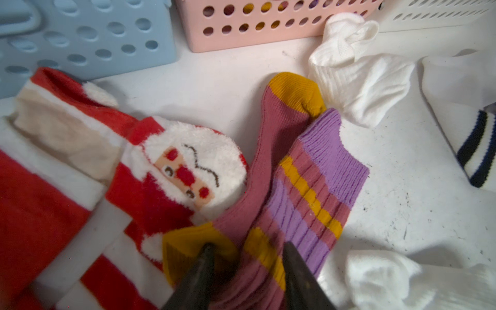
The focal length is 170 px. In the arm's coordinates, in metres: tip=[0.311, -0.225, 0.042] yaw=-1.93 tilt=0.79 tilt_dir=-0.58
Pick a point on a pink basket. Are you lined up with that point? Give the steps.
Pink basket: at (221, 24)
Where the gripper would land if it went straight down: (247, 249)
Offset right in the picture: about -0.020 m
Offset up in the picture: about 0.145 m
Picture right, in the arm's axes = (cos(yaw), sin(yaw)) = (cos(-1.93), sin(-1.93)) = (-0.352, -0.936)
Picture up, in the arm's axes = (-sin(yaw), cos(yaw)) = (0.936, -0.352)
Move = offset right * picture right + offset up * picture up = -0.020 * (-0.352, -0.936) + 0.145 * (0.936, -0.352) = (0.143, -0.032) m
Goal = tip + move = (0.311, -0.225) + (0.143, -0.032) = (0.454, -0.257) m
Length of the move = sqrt(0.143^2 + (-0.032)^2) = 0.147 m
Lined up (within 0.02 m)? 0.147 >= 0.02, so no
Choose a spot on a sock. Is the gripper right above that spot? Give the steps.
Sock: at (362, 85)
Where the gripper would land if it went straight down: (247, 249)
Offset right in the picture: about 0.091 m
Offset up in the picture: about 0.106 m
Picture right, in the arm's axes = (cos(yaw), sin(yaw)) = (cos(-1.93), sin(-1.93)) = (-0.352, -0.936)
Picture up, in the arm's axes = (-sin(yaw), cos(yaw)) = (0.936, -0.352)
Move = offset right * picture right + offset up * picture up = 0.091 * (-0.352, -0.936) + 0.106 * (0.936, -0.352) = (0.067, -0.122) m
Goal = tip + move = (0.311, -0.225) + (0.067, -0.122) = (0.378, -0.347) m
Length of the move = sqrt(0.067^2 + (-0.122)^2) = 0.139 m
Lined up (within 0.02 m)? 0.139 >= 0.02, so no
